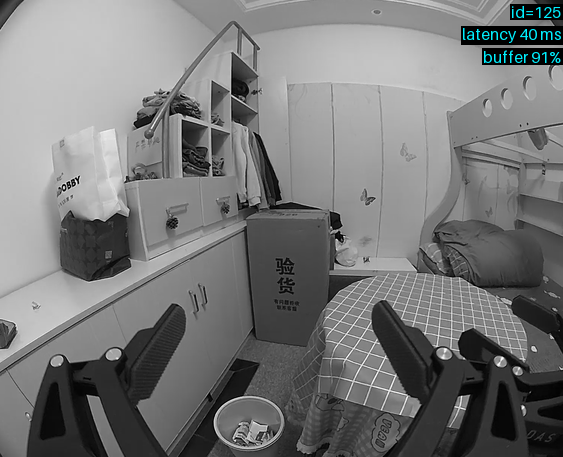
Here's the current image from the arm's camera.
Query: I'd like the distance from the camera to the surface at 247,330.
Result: 1.36 m
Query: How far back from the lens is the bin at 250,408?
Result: 0.70 m
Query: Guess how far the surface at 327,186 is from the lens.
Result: 1.81 m
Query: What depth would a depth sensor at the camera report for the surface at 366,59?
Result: 1.49 m
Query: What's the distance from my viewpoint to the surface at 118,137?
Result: 0.88 m
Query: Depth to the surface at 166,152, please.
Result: 0.85 m
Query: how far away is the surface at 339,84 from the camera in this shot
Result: 1.60 m
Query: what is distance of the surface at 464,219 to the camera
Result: 1.53 m
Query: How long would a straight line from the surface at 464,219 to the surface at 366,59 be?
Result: 1.58 m
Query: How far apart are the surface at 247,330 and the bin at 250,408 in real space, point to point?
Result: 0.68 m
